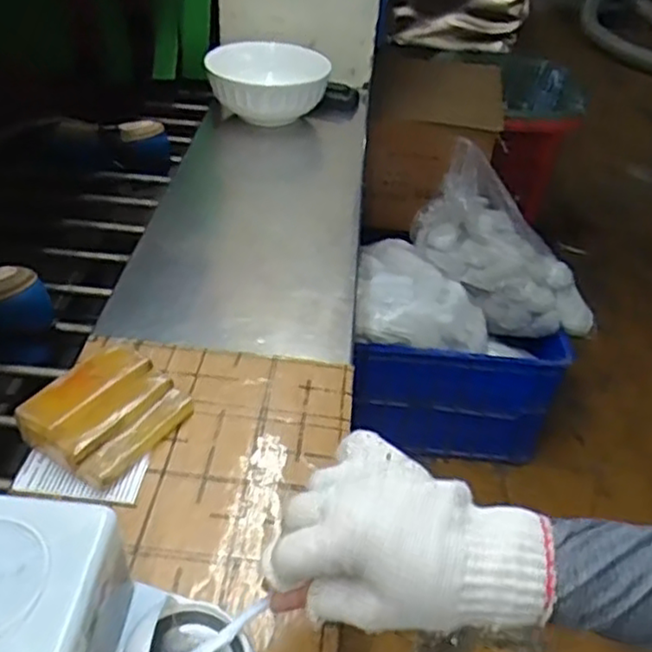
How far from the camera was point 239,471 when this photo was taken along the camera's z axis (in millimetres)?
509

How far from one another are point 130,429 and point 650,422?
166.4 centimetres

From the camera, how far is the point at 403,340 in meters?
1.366

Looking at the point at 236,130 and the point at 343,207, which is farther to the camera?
the point at 236,130

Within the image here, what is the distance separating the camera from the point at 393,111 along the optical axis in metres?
1.433

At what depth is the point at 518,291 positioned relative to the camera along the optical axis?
1.435 metres

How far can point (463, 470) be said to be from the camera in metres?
1.605

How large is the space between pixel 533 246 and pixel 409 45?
3.485 feet

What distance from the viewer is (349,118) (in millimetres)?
1086

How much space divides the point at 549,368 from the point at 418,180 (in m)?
0.491

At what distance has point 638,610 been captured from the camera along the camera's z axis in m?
0.346

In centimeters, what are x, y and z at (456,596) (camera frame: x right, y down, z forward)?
(6.3, 13.1, 33.5)

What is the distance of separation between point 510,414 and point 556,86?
1190mm

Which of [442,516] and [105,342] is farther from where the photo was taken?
[105,342]

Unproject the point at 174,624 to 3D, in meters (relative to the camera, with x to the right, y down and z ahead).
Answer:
(-0.085, 0.168, 0.387)

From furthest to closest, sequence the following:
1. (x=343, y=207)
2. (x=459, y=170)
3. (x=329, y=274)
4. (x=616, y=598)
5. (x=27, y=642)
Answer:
(x=459, y=170) → (x=343, y=207) → (x=329, y=274) → (x=616, y=598) → (x=27, y=642)

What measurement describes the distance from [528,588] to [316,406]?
261mm

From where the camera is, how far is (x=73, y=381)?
512 millimetres

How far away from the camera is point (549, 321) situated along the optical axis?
1487mm

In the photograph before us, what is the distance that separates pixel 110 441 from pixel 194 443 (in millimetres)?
62

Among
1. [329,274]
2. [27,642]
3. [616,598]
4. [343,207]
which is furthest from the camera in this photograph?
[343,207]

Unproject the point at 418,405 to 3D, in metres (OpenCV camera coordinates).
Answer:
(0.201, 0.171, 1.487)
